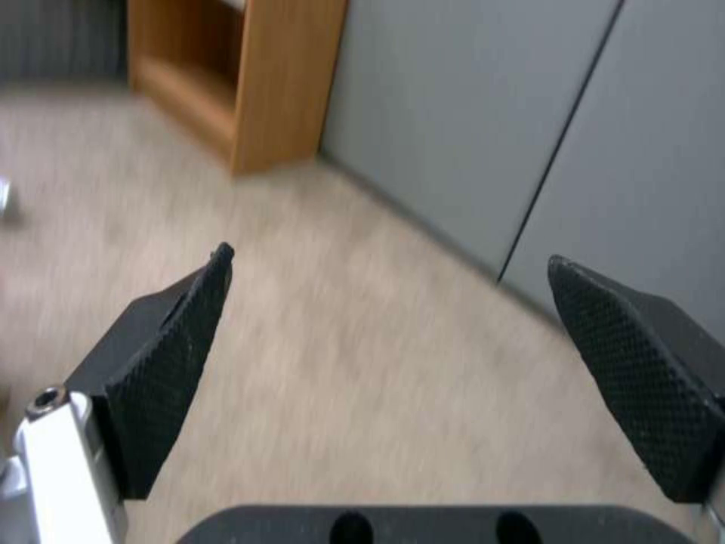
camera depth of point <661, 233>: 67.6cm
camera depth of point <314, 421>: 45.8cm
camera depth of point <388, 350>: 59.6cm
